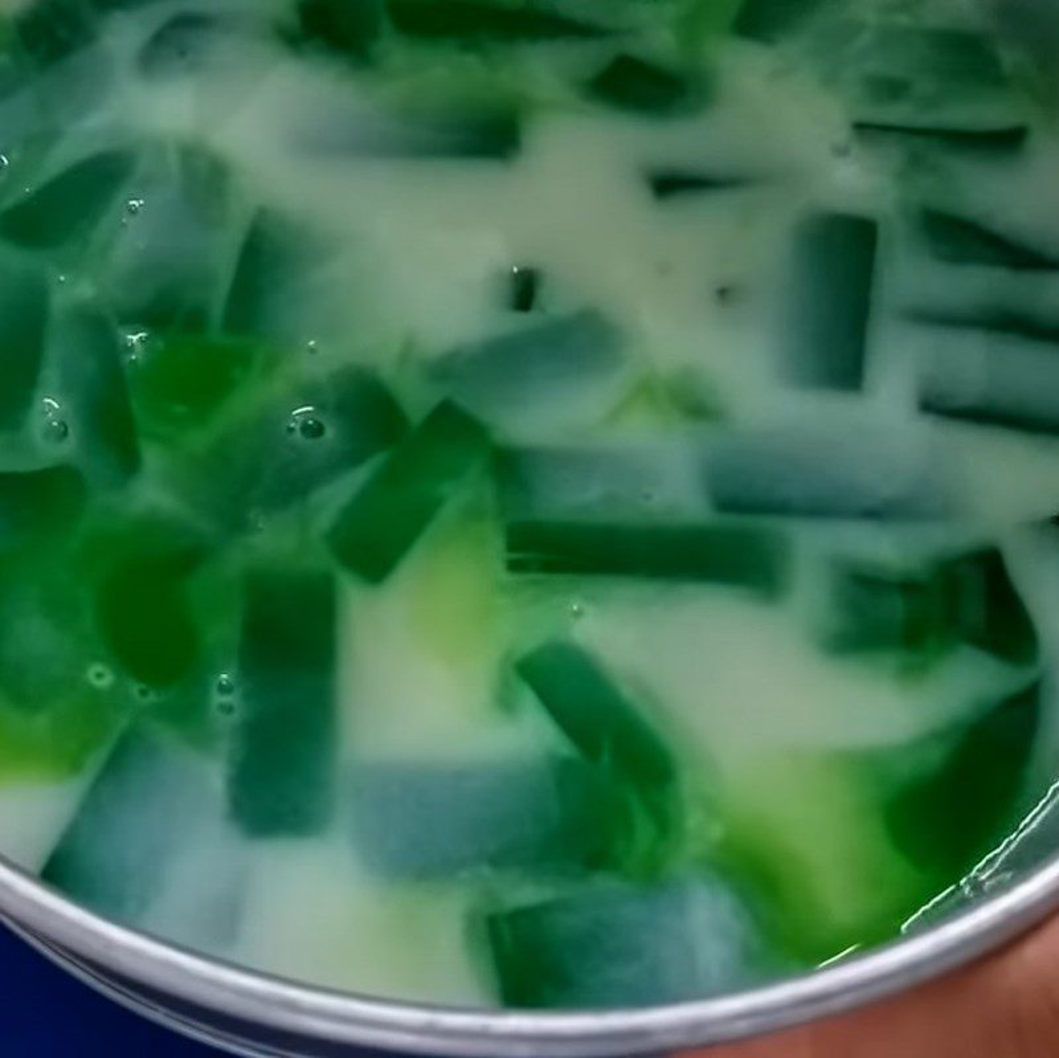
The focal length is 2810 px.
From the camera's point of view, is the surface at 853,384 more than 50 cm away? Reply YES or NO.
NO

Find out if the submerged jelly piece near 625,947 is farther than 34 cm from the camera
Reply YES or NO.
NO

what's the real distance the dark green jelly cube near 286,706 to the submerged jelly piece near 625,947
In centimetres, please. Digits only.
3.7

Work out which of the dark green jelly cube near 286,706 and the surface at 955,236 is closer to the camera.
dark green jelly cube near 286,706

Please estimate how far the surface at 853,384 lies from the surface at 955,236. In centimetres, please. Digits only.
2.3

